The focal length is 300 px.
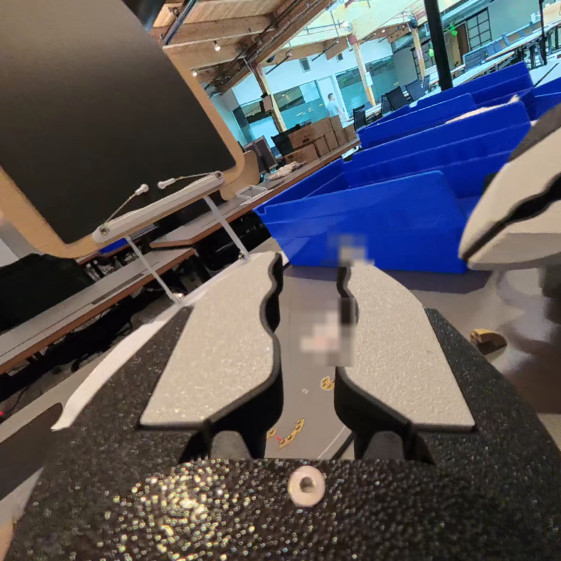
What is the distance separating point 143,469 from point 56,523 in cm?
1.3

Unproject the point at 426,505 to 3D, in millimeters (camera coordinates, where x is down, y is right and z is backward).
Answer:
(35, 23, -44)

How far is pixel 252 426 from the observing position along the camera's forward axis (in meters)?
0.07

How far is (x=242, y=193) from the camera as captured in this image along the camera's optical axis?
2047mm

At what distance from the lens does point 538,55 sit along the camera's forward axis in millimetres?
3752

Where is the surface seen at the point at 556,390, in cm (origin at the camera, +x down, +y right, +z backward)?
(5.9, 14.9, -14.6)

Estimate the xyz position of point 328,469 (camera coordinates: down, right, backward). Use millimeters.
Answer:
(32, 9, -51)

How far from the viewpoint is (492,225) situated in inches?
5.15

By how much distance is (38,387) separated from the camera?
295.2 centimetres

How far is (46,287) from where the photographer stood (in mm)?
2266

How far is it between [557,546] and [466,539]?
0.051 ft

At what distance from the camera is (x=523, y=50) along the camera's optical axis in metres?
3.96

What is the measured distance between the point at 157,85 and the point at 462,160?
481mm

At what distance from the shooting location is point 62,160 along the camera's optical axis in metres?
0.45

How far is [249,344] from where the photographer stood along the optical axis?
8.1cm
